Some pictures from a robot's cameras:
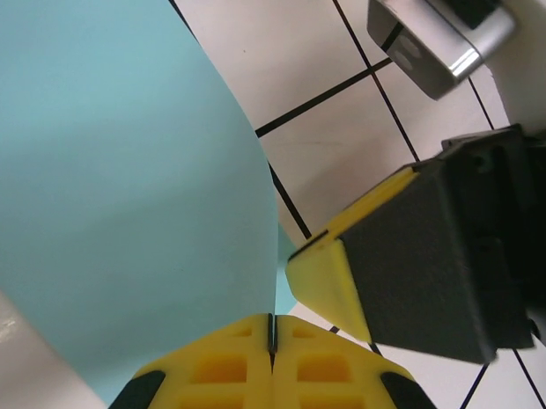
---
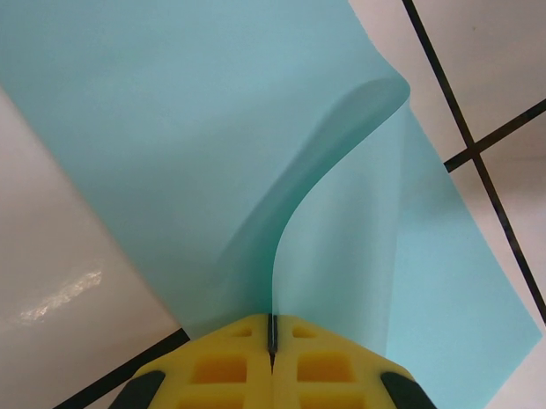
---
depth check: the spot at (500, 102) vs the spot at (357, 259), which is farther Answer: The spot at (500, 102)
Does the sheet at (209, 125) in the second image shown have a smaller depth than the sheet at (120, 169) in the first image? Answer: Yes
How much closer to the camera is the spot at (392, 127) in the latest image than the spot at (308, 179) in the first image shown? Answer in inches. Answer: 2.6 inches
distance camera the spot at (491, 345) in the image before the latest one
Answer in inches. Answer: 4.0 inches
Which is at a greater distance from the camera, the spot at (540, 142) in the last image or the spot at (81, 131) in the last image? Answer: The spot at (540, 142) in the last image
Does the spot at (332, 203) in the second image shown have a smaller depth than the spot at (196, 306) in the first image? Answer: Yes
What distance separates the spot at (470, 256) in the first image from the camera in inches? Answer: 4.0 inches
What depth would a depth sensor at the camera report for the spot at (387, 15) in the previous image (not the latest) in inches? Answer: 4.5 inches
